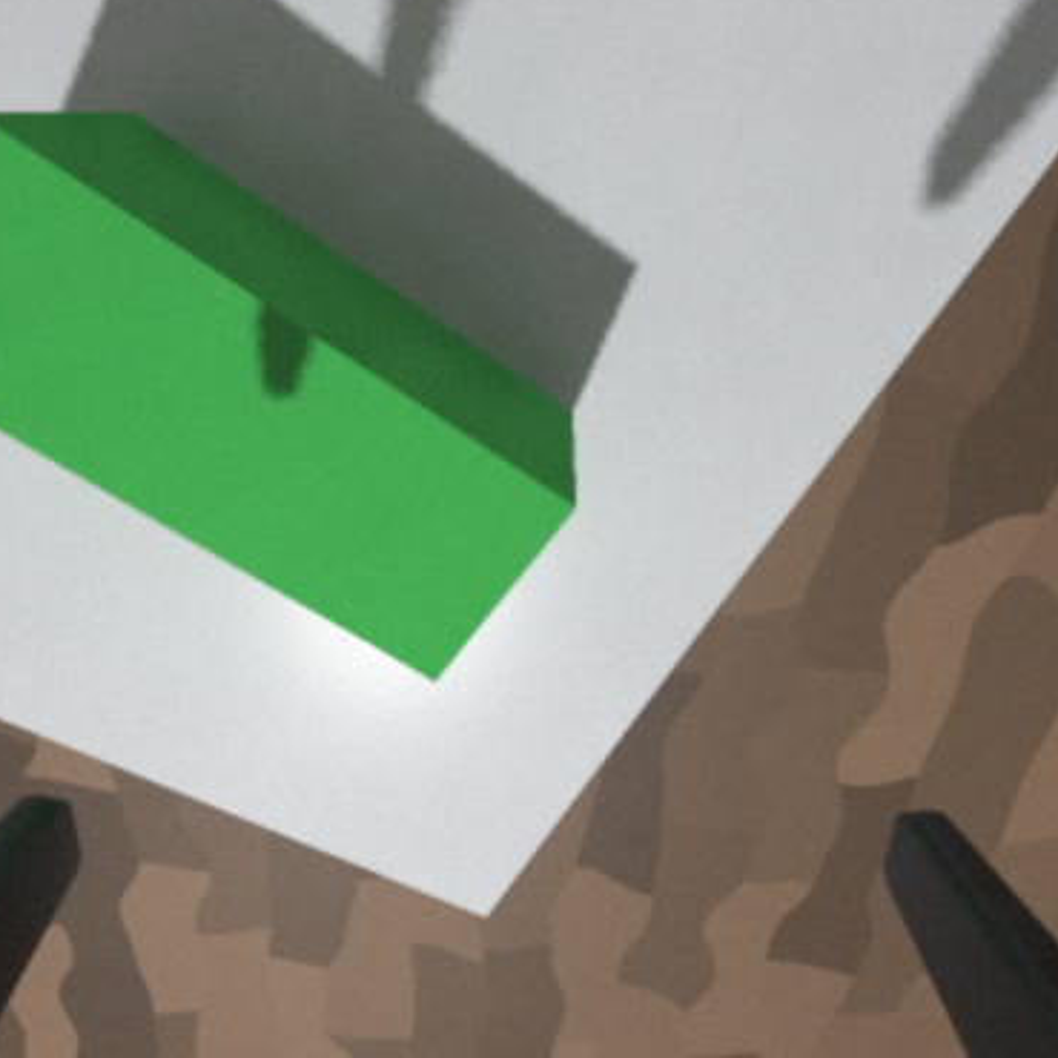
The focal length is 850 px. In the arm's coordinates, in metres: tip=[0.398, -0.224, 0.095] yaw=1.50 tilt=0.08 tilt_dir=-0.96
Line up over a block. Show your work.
Block: pixel (233, 379)
Where the gripper would land: (524, 480)
Offset right in the image ~ -0.050 m
Offset up in the image ~ 0.040 m
Image right, in the arm's axes = (cos(yaw), sin(yaw)) = (cos(1.50), sin(1.50)) = (0.071, 0.997)
Image up, in the arm's axes = (-sin(yaw), cos(yaw)) = (-0.997, 0.071)
Move = offset right * image right + offset up * image up = -0.050 * (0.071, 0.997) + 0.040 * (-0.997, 0.071) = (-0.043, -0.047) m
New position = tip + move = (0.398, -0.224) + (-0.043, -0.047) = (0.355, -0.271) m
Length of the move = sqrt((-0.043)**2 + (-0.047)**2) = 0.064 m
Lined up before the move (within 0.02 m)? 0.064 >= 0.02, so no
